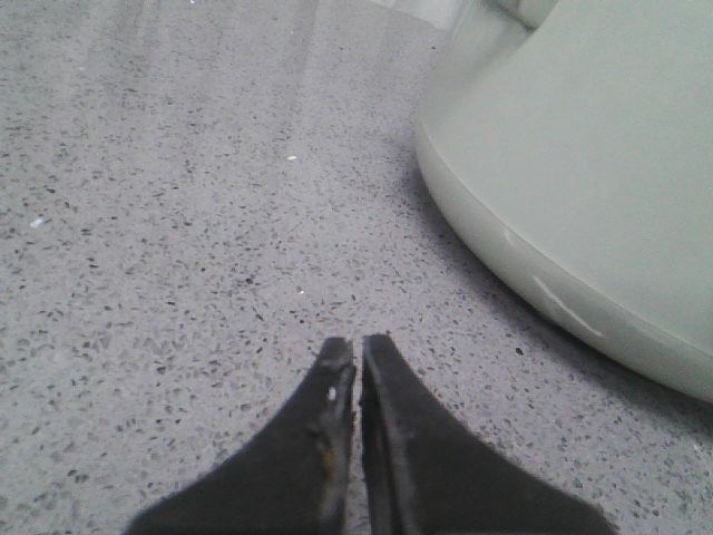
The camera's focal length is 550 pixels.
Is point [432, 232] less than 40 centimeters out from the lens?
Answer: yes
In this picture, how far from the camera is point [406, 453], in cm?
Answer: Somewhere near 6.8 centimeters.
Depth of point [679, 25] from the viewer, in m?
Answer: 0.162 meters from the camera.
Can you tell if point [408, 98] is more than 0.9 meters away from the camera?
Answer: no
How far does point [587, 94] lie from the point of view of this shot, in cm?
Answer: The depth is 18.0 centimeters.
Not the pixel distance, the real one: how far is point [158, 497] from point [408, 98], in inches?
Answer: About 12.9 inches.
